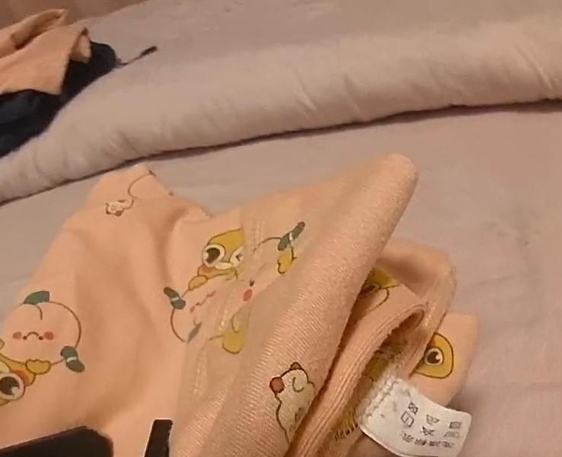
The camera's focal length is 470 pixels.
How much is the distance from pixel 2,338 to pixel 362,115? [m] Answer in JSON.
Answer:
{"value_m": 0.334}
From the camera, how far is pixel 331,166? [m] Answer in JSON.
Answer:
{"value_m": 0.373}
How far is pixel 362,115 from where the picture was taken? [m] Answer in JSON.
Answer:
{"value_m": 0.394}
